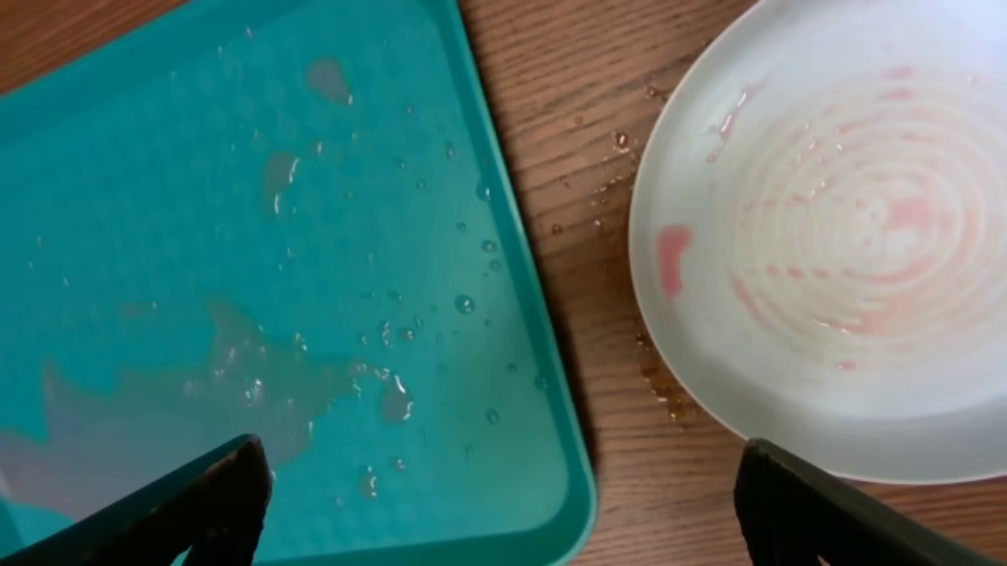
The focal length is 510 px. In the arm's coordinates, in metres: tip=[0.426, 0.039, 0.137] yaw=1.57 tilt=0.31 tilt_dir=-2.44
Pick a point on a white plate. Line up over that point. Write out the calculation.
White plate: pixel (820, 213)
Going straight down, the gripper lands at: (564, 299)
Error right in the image ≈ 0.097 m
Error up in the image ≈ 0.042 m
Image right, in the arm's axes = (cos(yaw), sin(yaw)) = (cos(1.57), sin(1.57)) = (0.001, 1.000)
Image up, in the arm's axes = (-sin(yaw), cos(yaw)) = (-1.000, 0.001)
Move = error right · image right + error up · image up = 0.097 · (0.001, 1.000) + 0.042 · (-1.000, 0.001) = (-0.042, 0.097) m
Target = tip + move = (0.426, 0.039) + (-0.042, 0.097) = (0.384, 0.136) m
Distance to move = √((-0.042)² + 0.097²) = 0.106 m
Lined up before moving (within 0.02 m)? 0.106 ≥ 0.02, so no
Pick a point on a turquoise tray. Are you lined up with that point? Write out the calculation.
Turquoise tray: pixel (271, 280)
Going straight down, the gripper lands at: (564, 299)
Error right in the image ≈ -0.149 m
Error up in the image ≈ 0.002 m
Image right, in the arm's axes = (cos(yaw), sin(yaw)) = (cos(1.57), sin(1.57)) = (0.001, 1.000)
Image up, in the arm's axes = (-sin(yaw), cos(yaw)) = (-1.000, 0.001)
Move = error right · image right + error up · image up = -0.149 · (0.001, 1.000) + 0.002 · (-1.000, 0.001) = (-0.002, -0.149) m
Target = tip + move = (0.426, 0.039) + (-0.002, -0.149) = (0.424, -0.110) m
Distance to move = √((-0.002)² + (-0.149)²) = 0.149 m
Lined up (within 0.02 m)? 0.149 ≥ 0.02, so no
